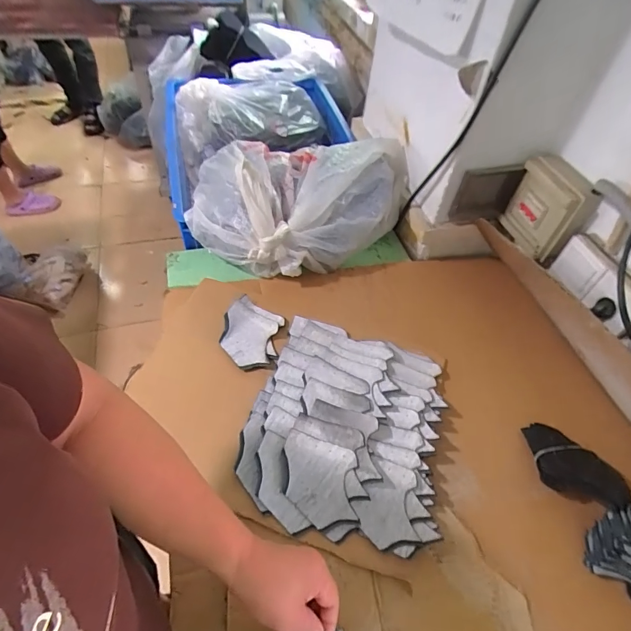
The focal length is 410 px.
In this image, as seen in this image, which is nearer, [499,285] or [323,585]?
[323,585]

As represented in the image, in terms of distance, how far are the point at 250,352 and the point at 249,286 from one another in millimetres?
169

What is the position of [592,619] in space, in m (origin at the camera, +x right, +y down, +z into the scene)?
(0.352, 0.386, 0.520)

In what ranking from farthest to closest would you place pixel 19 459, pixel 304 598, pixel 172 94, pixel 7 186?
pixel 7 186 > pixel 172 94 > pixel 304 598 > pixel 19 459

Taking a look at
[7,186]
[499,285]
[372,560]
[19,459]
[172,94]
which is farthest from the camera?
[7,186]

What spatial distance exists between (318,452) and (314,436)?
23 millimetres

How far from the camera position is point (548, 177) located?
2.427ft

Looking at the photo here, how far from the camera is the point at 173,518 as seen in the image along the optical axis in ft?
1.18

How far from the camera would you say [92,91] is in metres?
2.30

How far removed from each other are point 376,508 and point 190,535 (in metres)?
0.27

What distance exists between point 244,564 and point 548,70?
808 mm

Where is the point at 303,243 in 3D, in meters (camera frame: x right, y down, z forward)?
(-0.022, -0.136, 0.773)

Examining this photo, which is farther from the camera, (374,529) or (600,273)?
(600,273)

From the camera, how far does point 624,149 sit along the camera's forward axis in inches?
29.29

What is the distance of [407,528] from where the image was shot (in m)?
0.54

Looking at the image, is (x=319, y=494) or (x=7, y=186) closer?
(x=319, y=494)

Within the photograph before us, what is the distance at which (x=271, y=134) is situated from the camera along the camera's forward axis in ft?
3.46

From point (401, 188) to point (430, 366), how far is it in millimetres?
414

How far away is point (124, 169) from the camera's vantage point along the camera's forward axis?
2282 mm

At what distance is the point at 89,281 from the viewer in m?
1.69

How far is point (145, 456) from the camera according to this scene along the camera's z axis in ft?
1.21

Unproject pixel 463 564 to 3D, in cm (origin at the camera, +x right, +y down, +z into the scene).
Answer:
(19.0, 31.9, 52.5)

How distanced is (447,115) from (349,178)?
460 millimetres
